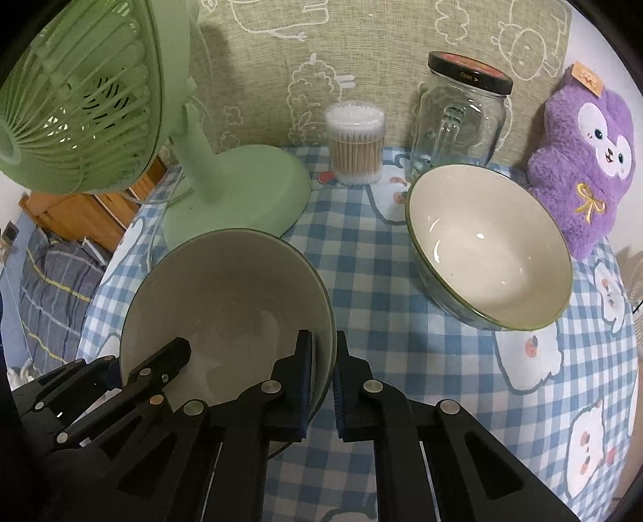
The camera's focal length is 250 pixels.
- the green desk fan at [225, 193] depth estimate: 22.6 cm.
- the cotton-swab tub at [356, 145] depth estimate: 19.7 cm.
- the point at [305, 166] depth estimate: 26.3 cm.
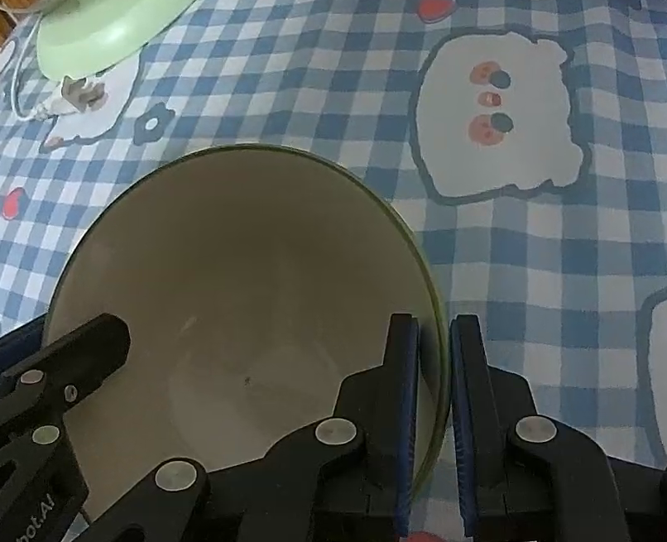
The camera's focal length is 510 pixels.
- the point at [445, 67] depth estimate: 23.0 cm.
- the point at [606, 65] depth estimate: 20.4 cm.
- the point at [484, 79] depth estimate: 22.1 cm.
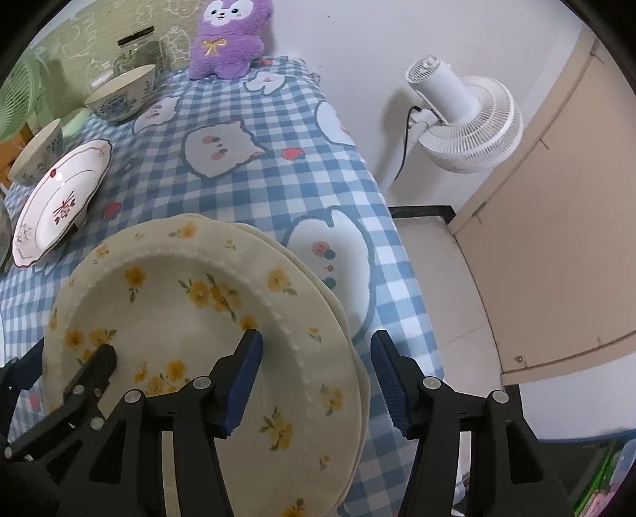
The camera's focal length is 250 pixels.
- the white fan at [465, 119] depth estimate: 37.6 cm.
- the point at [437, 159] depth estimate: 46.5 cm.
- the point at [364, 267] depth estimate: 17.9 cm.
